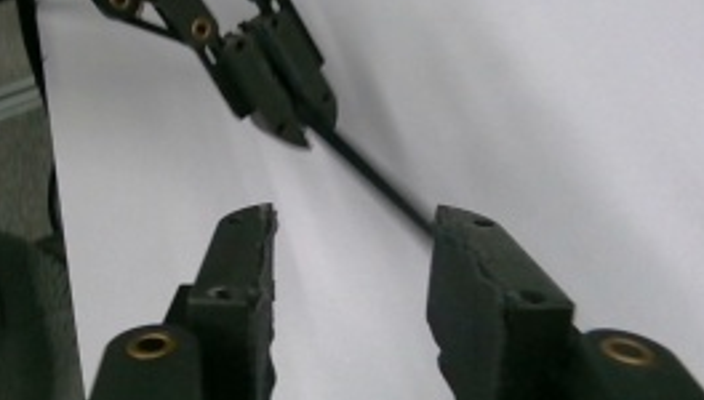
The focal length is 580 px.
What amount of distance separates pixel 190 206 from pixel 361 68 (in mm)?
101

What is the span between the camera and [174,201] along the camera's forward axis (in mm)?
245

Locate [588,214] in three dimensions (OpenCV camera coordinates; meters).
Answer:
(0.087, 0.006, 0.226)

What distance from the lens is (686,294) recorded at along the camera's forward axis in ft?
0.684

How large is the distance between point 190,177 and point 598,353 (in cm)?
20.6

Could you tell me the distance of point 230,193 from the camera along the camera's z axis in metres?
0.244

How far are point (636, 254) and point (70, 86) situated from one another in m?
0.263

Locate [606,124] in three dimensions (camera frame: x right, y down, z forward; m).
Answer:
(0.102, -0.030, 0.244)

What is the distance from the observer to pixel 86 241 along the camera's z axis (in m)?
0.239

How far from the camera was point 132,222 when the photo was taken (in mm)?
241

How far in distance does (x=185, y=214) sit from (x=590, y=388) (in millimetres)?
199

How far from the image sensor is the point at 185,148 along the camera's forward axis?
10.15 inches

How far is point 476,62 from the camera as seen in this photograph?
26.6 centimetres

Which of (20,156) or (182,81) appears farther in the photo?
(20,156)

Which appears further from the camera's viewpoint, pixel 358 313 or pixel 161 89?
pixel 161 89

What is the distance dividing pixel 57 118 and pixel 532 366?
0.265 metres

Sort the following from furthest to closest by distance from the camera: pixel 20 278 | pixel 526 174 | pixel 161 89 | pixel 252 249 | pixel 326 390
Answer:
pixel 20 278, pixel 161 89, pixel 526 174, pixel 326 390, pixel 252 249

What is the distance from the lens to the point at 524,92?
256 millimetres

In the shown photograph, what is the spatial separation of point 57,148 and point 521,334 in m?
0.252

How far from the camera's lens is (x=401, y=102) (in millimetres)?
259

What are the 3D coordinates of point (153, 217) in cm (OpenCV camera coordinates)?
(-8.5, 0.7, 24.2)

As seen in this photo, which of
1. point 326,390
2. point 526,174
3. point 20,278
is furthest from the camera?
point 20,278

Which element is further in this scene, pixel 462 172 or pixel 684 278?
pixel 462 172
